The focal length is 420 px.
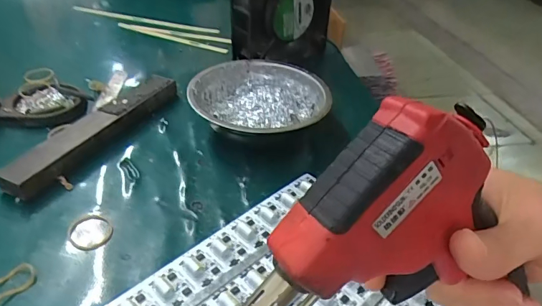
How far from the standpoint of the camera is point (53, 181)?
0.335m

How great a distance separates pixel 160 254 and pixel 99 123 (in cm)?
15.0

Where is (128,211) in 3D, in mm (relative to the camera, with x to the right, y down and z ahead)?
(-107, 44, 316)

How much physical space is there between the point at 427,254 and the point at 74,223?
0.242 meters

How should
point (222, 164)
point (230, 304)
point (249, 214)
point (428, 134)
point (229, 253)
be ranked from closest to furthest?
point (428, 134), point (230, 304), point (229, 253), point (249, 214), point (222, 164)

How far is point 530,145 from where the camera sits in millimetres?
1782

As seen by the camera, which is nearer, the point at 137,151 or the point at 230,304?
the point at 230,304

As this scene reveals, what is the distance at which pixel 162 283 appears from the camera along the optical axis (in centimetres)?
26.3

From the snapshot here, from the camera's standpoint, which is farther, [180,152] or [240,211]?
[180,152]

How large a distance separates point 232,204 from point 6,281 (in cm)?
15.4

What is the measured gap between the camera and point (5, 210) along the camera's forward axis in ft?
1.018

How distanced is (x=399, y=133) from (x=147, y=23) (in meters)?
0.581

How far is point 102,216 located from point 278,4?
0.303 meters

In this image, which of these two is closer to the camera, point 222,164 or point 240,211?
point 240,211

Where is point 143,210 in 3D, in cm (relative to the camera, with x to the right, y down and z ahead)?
(-9.7, 4.4, 31.7)

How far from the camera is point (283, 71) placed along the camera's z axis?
0.438 metres

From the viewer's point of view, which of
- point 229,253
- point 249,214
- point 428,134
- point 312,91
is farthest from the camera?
point 312,91

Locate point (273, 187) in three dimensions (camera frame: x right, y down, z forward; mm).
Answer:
(2, 28, 340)

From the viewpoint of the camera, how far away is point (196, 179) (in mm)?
348

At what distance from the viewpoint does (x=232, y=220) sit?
311 mm

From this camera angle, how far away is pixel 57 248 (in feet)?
0.933

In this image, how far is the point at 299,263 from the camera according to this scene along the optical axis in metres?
0.150

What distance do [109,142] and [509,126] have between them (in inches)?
75.66
